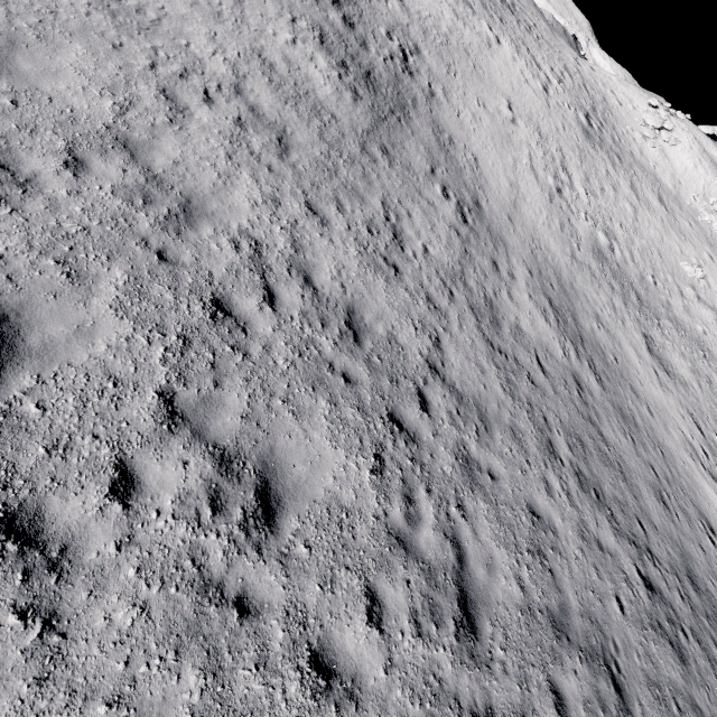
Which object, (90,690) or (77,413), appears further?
(77,413)

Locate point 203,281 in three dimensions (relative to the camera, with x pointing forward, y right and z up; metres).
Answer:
(6.73, -2.91, 1.44)

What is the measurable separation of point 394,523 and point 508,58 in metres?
30.5

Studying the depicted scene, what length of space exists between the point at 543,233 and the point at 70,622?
778 inches

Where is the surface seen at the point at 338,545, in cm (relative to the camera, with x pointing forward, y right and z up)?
(575, -31, -299)

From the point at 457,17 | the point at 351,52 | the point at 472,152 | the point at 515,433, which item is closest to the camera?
the point at 515,433

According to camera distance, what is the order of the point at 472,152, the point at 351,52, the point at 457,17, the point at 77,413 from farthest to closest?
1. the point at 457,17
2. the point at 472,152
3. the point at 351,52
4. the point at 77,413

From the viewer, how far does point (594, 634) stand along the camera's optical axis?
7582 mm

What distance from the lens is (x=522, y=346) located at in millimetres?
11773

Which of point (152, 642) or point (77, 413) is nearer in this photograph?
point (152, 642)

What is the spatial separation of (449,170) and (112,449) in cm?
1471

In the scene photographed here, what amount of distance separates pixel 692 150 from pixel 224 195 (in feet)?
144

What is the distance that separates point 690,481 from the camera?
13602 millimetres

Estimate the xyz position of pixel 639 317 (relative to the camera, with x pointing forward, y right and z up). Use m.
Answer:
(18.78, 14.70, 2.14)

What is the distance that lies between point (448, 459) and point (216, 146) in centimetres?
901

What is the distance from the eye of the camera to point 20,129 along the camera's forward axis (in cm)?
626

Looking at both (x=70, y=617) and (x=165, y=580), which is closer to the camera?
(x=70, y=617)

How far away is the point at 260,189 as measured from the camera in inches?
339

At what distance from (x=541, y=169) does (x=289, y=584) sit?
911 inches

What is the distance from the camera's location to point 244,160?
8758 mm

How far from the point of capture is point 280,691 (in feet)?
14.9

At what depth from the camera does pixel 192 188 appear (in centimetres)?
761

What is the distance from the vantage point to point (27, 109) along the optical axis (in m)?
6.50
